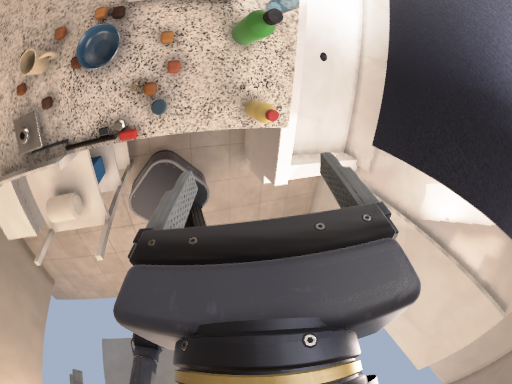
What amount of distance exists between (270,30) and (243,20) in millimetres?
68

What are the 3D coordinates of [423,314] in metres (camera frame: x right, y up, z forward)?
(1.330, -0.973, 0.892)

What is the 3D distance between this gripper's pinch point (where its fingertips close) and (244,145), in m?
1.373

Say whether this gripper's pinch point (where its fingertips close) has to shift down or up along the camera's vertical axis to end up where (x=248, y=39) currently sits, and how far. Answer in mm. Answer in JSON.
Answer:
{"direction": "up", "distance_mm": 340}

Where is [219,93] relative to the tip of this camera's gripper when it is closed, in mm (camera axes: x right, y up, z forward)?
(-98, 246, 301)

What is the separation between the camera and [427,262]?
3.066 feet

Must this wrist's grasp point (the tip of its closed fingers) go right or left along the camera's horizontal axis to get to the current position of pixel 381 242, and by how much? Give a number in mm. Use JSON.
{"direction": "right", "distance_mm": 44}

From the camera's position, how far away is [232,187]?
64.67 inches

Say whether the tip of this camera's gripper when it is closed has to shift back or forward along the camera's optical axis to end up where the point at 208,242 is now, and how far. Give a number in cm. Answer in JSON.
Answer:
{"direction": "back", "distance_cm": 9.1}

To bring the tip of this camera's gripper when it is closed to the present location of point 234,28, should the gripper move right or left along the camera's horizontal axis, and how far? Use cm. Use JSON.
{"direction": "left", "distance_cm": 5.4}

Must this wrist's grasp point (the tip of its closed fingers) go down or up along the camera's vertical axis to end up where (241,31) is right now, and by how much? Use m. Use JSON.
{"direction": "up", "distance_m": 0.349}

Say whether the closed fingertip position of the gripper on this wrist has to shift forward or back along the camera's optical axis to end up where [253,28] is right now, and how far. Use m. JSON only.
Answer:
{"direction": "forward", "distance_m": 0.137}

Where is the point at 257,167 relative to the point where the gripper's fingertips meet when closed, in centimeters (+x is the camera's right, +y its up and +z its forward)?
(1.0, 15.1, 115.7)

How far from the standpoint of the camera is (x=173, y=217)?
117mm

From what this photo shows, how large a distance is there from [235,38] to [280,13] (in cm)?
16.7

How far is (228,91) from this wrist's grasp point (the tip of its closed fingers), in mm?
406

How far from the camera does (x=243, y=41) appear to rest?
377mm

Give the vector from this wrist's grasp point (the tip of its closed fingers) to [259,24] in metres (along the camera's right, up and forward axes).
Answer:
(0.006, 0.322, 0.125)

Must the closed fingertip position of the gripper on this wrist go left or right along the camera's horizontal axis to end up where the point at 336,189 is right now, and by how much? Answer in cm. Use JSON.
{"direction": "right", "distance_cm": 5.6}

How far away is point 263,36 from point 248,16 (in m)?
0.058
